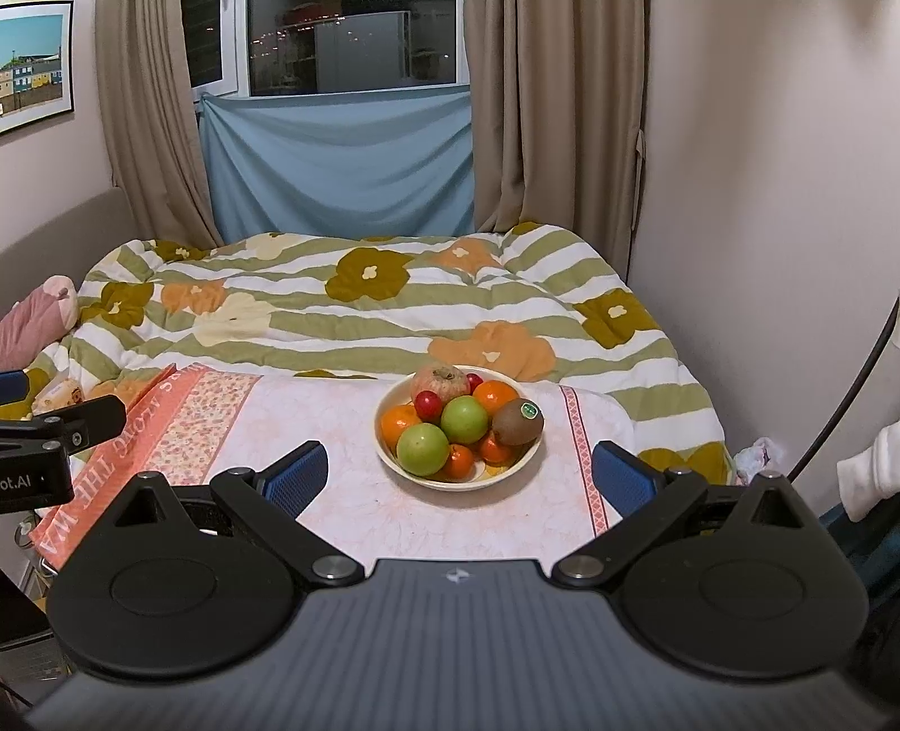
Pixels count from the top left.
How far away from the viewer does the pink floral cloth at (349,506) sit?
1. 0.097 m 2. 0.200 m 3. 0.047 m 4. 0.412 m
4
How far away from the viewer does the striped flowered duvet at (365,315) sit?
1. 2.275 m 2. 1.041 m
2
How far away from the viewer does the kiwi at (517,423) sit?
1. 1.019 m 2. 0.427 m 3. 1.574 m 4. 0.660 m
2
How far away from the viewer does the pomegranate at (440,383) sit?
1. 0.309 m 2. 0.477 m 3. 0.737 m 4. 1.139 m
2
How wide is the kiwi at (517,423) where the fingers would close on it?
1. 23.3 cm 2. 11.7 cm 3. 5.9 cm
3
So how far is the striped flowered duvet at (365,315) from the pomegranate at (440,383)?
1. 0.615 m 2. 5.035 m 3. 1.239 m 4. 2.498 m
1
